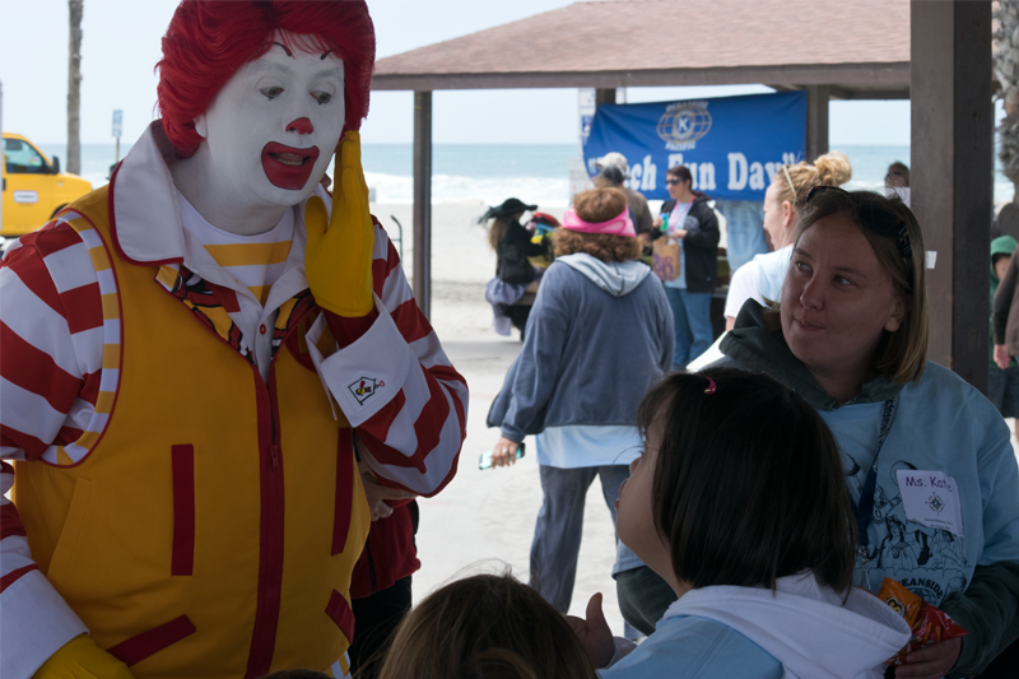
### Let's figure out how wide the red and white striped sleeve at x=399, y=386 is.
17 cm

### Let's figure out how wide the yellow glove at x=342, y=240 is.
9 cm

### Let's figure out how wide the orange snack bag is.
10 cm

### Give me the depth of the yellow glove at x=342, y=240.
205 cm

